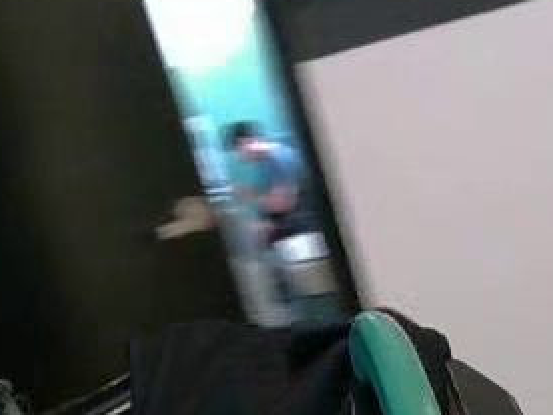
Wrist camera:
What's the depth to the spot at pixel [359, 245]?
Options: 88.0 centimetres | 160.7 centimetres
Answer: 88.0 centimetres
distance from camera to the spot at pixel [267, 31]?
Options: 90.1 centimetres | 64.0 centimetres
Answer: 90.1 centimetres
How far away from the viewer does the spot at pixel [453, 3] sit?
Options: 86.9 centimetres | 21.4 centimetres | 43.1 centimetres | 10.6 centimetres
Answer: 86.9 centimetres
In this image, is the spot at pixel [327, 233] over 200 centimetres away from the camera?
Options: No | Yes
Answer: No
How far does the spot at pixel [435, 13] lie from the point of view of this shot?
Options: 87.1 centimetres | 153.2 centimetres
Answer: 87.1 centimetres
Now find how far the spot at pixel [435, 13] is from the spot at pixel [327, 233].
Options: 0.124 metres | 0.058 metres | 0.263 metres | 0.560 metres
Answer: 0.263 metres
